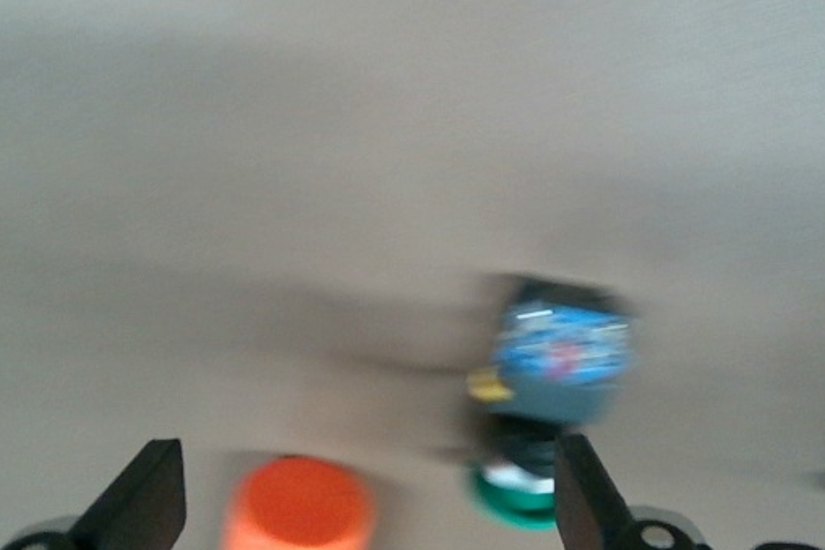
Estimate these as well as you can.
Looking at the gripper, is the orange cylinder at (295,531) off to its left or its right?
left
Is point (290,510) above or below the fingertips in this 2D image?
Below
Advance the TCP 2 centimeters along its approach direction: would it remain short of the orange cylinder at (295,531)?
Yes
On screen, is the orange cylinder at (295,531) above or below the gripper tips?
Below
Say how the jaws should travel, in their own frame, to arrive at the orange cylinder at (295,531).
Left by 2.9 centimeters / down by 4.8 centimeters / forward by 4.0 centimeters
